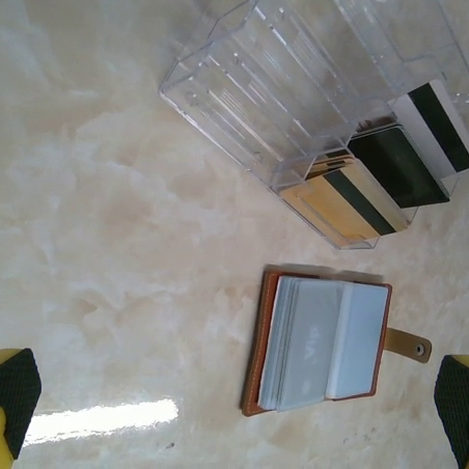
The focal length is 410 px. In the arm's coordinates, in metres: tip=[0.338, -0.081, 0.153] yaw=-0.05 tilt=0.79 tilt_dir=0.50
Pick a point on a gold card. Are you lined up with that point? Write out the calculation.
Gold card: at (339, 196)
Where the gripper would land if lowered straight down: (52, 276)
Offset right in the picture ~ 0.175 m
Offset up in the picture ~ 0.040 m
Picture right, in the arm's axes = (cos(yaw), sin(yaw)) = (cos(-0.05), sin(-0.05)) = (0.999, -0.050)
Picture up, in the arm's axes = (-sin(yaw), cos(yaw)) = (0.050, 0.999)
Move = offset right * picture right + offset up * picture up = 0.175 * (0.999, -0.050) + 0.040 * (0.050, 0.999) = (0.177, 0.031) m
Target = tip + move = (0.338, -0.081) + (0.177, 0.031) = (0.515, -0.050) m
Distance to move = sqrt(0.177**2 + 0.031**2) = 0.180 m
Lined up (within 0.02 m)? 0.180 >= 0.02, so no
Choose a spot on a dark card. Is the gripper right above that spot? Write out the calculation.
Dark card: at (396, 164)
Where the gripper would land if lowered straight down: (52, 276)
Offset right in the picture ~ 0.195 m
Offset up in the picture ~ 0.061 m
Picture right, in the arm's axes = (cos(yaw), sin(yaw)) = (cos(-0.05), sin(-0.05)) = (0.999, -0.050)
Picture up, in the arm's axes = (-sin(yaw), cos(yaw)) = (0.050, 0.999)
Move = offset right * picture right + offset up * picture up = 0.195 * (0.999, -0.050) + 0.061 * (0.050, 0.999) = (0.198, 0.051) m
Target = tip + move = (0.338, -0.081) + (0.198, 0.051) = (0.536, -0.030) m
Distance to move = sqrt(0.198**2 + 0.051**2) = 0.204 m
Lined up (within 0.02 m)? 0.204 >= 0.02, so no
